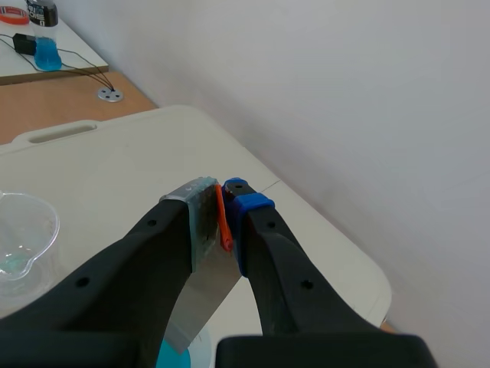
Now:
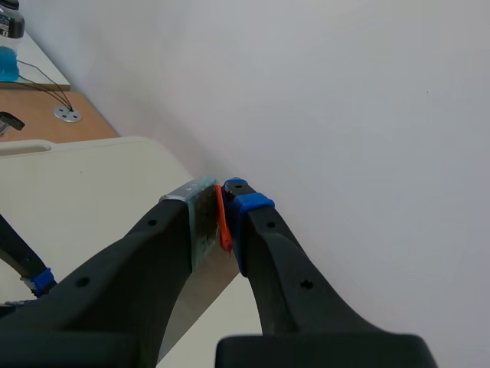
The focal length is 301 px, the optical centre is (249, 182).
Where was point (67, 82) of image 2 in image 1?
[105, 63]
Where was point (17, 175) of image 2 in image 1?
[70, 155]
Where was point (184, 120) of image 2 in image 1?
[220, 83]
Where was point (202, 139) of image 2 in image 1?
[241, 100]
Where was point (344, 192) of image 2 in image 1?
[400, 136]
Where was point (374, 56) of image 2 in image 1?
out of view
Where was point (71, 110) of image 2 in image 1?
[113, 90]
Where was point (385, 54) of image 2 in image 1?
out of view
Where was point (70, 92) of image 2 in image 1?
[109, 72]
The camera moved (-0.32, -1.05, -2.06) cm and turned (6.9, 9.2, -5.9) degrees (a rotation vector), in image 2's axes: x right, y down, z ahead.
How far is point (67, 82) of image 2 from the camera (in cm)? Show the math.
Same point in image 1: (105, 63)
Lens distortion: small
Corrected for the turn = (105, 63) rotated by (-6.9, -9.2, 5.9) degrees = (61, 77)
Shift in x = 61 - 67 = -6 px, too small to triangulate
Depth by eye ≈ 98.8 cm
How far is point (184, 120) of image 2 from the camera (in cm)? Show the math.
Same point in image 1: (220, 83)
Lens distortion: small
Corrected for the turn = (220, 83) rotated by (-6.9, -9.2, 5.9) degrees = (180, 115)
Shift in y = 115 - 120 = -5 px, too small to triangulate
Depth by eye ≈ 79.9 cm
